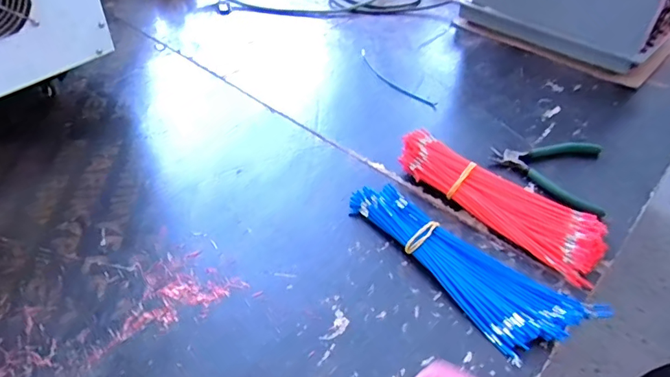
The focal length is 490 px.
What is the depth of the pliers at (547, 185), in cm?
62.7
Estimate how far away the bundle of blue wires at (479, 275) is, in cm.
50.1
